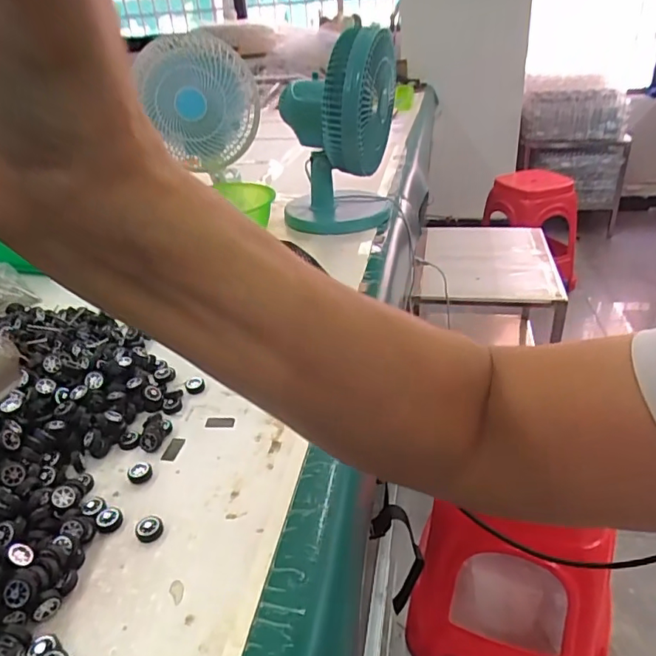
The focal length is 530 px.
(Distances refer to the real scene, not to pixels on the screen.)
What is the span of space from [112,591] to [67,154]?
0.34m

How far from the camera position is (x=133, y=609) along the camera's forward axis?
35.4cm

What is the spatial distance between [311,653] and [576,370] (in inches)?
9.43

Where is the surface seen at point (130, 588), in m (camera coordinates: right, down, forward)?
(-0.138, 0.182, 0.367)

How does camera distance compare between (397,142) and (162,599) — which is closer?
(162,599)

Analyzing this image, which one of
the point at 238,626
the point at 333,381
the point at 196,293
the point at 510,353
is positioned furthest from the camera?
the point at 238,626

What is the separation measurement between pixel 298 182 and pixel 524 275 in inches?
26.14

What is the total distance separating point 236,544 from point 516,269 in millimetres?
1265

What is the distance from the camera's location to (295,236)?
3.045 ft

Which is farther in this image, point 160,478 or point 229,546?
point 160,478

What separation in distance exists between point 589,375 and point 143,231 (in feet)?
0.68

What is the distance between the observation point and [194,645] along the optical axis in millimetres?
333

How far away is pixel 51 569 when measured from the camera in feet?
1.19

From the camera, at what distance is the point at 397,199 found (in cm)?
108.2

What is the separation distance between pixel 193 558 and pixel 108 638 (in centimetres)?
7.1

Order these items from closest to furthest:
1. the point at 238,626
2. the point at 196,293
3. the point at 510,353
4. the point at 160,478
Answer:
the point at 196,293 → the point at 510,353 → the point at 238,626 → the point at 160,478

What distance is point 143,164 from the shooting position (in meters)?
0.15

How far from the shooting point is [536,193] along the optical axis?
2.33 m

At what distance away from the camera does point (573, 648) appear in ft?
3.05

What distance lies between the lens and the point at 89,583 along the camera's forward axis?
0.37 m

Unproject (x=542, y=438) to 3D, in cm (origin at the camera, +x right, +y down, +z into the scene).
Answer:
(10.0, 5.1, 24.5)

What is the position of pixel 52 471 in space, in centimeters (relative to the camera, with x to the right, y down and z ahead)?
(-23.0, 12.0, 43.9)

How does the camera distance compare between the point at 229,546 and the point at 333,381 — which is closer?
the point at 333,381
